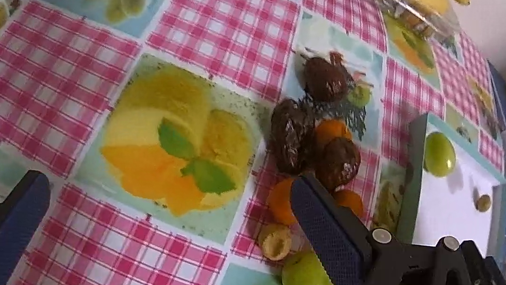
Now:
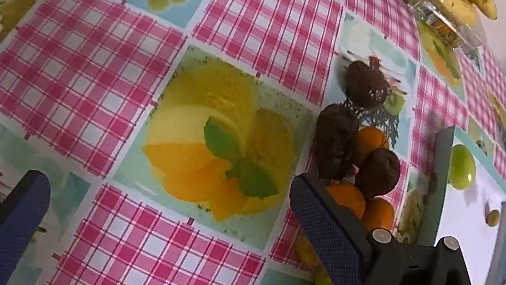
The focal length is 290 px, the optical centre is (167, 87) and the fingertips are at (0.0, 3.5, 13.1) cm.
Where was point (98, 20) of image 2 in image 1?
[61, 35]
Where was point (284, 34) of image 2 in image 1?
[238, 36]
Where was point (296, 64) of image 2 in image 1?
[250, 64]
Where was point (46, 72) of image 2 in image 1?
[15, 85]
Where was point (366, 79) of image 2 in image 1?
[323, 73]
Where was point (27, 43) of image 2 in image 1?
out of view
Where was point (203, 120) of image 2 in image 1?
[157, 121]
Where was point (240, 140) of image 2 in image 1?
[194, 140]
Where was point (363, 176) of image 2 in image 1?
[321, 167]
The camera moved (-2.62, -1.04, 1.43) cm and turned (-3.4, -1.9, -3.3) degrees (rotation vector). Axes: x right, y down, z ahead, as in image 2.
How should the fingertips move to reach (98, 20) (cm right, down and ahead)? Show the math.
Match in image 1: (61, 35)
Lens distortion: too large to triangulate
Depth ≈ 22.0 cm
Right of the camera ≈ -5.4 cm
Down from the camera ≈ -5.3 cm
From the fingertips = (right, down, depth) - fingertips = (-5.4, -5.3, 22.0) - (0.0, 3.5, 13.1) = (-5.4, -8.8, 8.9) cm
Between the fingers? no
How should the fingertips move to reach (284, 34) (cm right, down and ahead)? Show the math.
Match in image 1: (238, 36)
Lens distortion: too large to triangulate
Depth ≈ 23.4 cm
Right of the camera ≈ 10.2 cm
Down from the camera ≈ -4.6 cm
From the fingertips = (right, down, depth) - fingertips = (10.2, -4.6, 23.4) - (0.0, 3.5, 13.1) = (10.2, -8.1, 10.3) cm
Between the fingers? no
